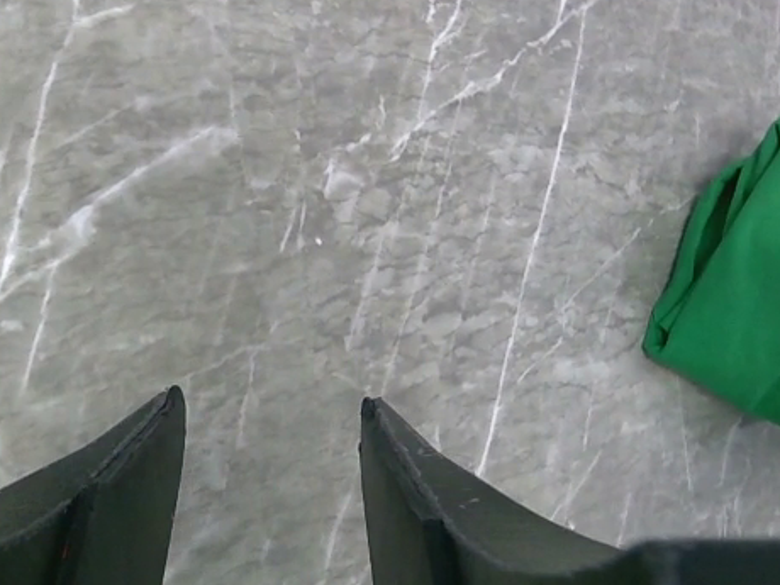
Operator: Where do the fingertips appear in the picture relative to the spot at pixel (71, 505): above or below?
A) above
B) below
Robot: A
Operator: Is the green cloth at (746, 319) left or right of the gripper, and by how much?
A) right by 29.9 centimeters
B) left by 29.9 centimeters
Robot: A
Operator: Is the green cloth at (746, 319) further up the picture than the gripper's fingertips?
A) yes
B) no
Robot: A
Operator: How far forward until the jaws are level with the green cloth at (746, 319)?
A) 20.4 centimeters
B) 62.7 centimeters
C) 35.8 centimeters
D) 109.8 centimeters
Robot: A
